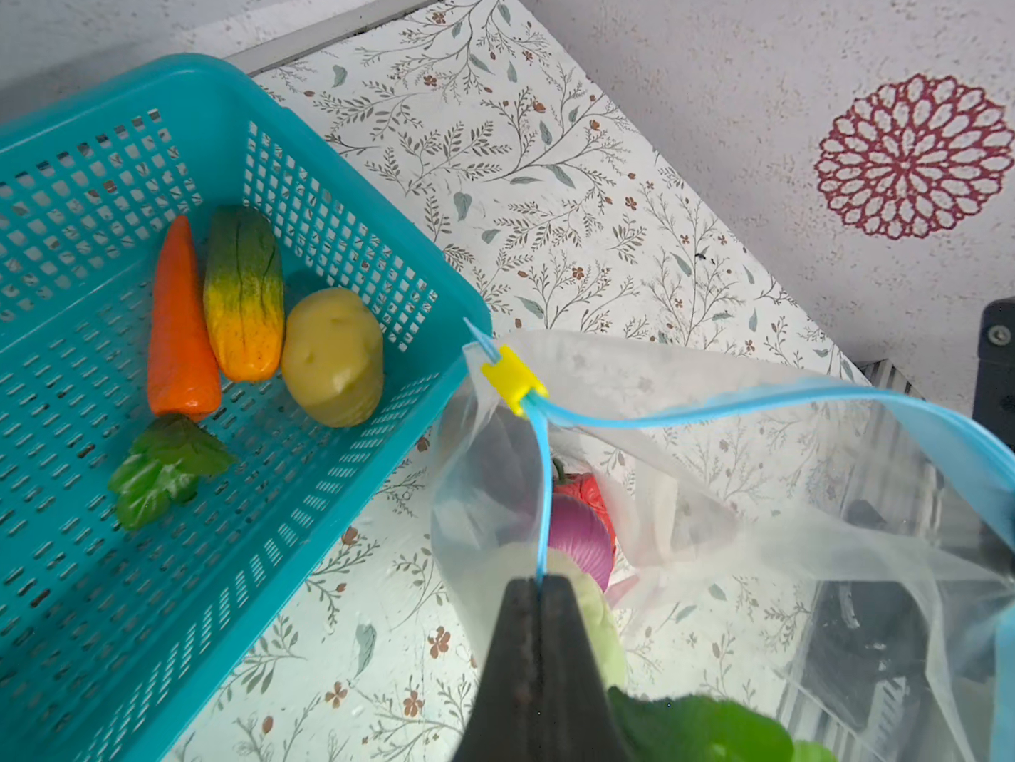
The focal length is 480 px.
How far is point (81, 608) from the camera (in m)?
0.273
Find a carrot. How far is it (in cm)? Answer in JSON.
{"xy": [179, 321], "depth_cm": 31.2}
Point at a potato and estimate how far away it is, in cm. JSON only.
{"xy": [332, 354], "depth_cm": 32.3}
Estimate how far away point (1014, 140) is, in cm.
45.7
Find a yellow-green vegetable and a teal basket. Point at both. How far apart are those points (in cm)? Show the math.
Yellow-green vegetable: at (241, 292), depth ≈ 32.2 cm
Teal basket: at (363, 194), depth ≈ 31.7 cm
Gap in the image plane ≈ 10.3 cm
Depth gap = 32.2 - 31.7 = 0.5 cm
Total distance = √(gap in the image plane² + depth gap²) = √(10.3² + 0.5²) = 10.3 cm
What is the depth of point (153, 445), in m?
0.276
